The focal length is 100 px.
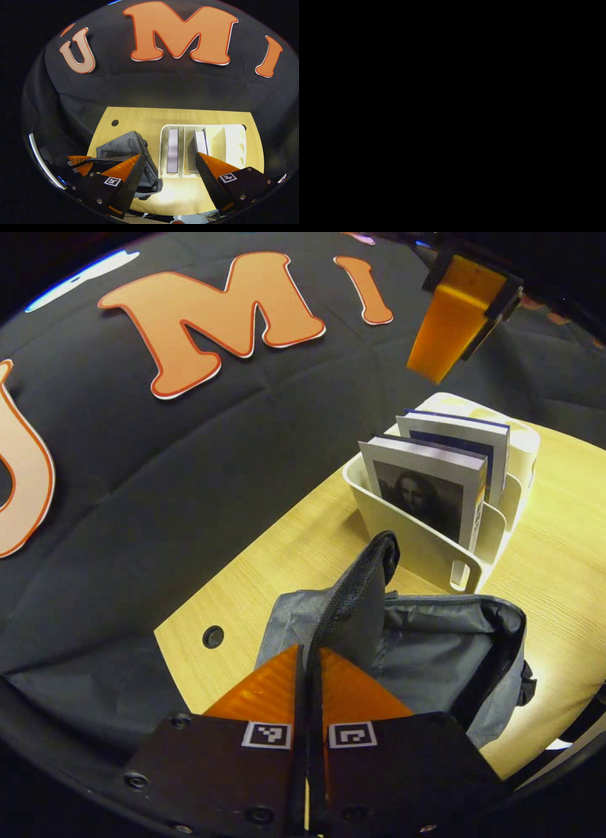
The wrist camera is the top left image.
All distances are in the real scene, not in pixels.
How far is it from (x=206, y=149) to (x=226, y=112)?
491 mm

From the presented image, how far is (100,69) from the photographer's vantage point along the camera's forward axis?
39.8 cm

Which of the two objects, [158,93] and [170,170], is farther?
[158,93]

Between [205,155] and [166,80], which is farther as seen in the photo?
[166,80]

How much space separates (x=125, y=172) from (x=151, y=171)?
0.361 m

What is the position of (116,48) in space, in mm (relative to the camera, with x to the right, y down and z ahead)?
(-135, -267, 287)

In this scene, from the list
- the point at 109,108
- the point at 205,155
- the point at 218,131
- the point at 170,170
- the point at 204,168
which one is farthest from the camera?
the point at 109,108

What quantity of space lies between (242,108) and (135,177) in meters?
0.752

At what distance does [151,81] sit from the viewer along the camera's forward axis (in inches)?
17.26

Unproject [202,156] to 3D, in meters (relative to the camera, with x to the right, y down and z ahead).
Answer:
(0.071, 0.071, 0.110)

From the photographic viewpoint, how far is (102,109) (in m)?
0.754

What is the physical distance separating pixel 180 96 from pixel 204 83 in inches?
5.92

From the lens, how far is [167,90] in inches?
18.84

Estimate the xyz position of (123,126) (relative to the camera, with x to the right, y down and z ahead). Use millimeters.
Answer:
(-169, 103, 621)

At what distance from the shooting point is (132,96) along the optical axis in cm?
57.0

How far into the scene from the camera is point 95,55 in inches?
12.38

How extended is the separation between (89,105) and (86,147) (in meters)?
0.461

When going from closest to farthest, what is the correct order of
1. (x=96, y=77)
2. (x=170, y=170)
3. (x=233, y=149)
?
(x=170, y=170), (x=233, y=149), (x=96, y=77)

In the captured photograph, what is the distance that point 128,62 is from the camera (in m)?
0.352

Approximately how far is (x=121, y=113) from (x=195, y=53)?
0.613 m

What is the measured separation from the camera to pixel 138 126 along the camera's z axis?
603 millimetres

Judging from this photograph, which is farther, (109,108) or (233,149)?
(109,108)

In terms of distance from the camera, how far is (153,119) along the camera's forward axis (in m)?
0.617
